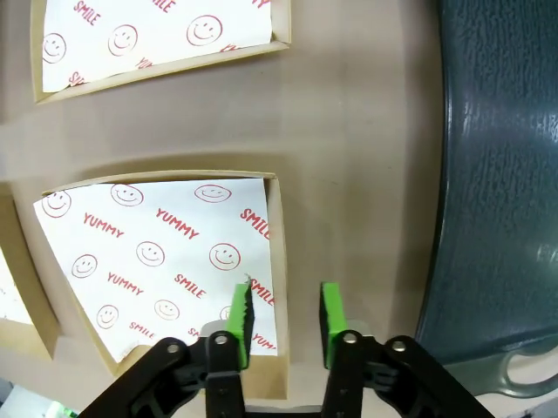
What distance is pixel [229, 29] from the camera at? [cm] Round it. Approximately 13 cm.
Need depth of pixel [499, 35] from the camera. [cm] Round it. I'd estimate 12 cm.
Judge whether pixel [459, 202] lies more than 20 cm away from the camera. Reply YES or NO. NO
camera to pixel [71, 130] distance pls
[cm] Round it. Approximately 15 cm.
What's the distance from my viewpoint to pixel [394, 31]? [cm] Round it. 13 cm from the camera.
